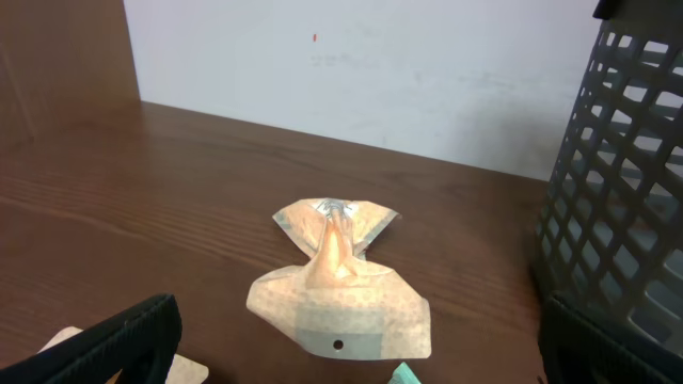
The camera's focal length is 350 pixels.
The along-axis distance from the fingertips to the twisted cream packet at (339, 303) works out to 5.0 inches.
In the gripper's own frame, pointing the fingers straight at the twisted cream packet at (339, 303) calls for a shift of 0.1 inches left and 4.7 inches down.
